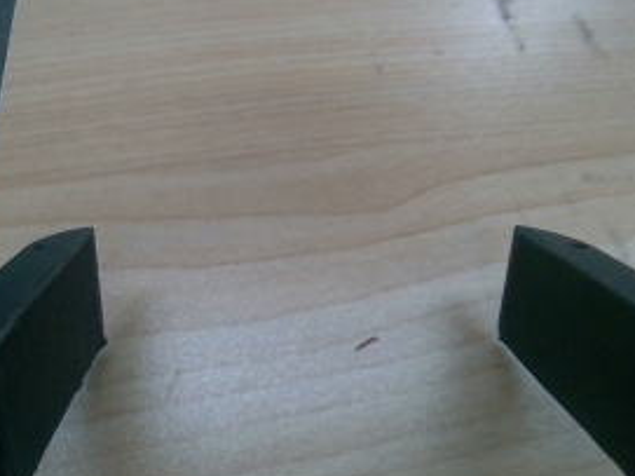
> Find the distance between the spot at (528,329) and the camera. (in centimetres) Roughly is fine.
9 centimetres
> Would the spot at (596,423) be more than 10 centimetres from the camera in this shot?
no
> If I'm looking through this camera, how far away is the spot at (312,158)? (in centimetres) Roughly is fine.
13 centimetres
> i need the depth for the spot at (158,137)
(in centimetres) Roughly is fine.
13 centimetres
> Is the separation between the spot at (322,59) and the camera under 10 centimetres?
no
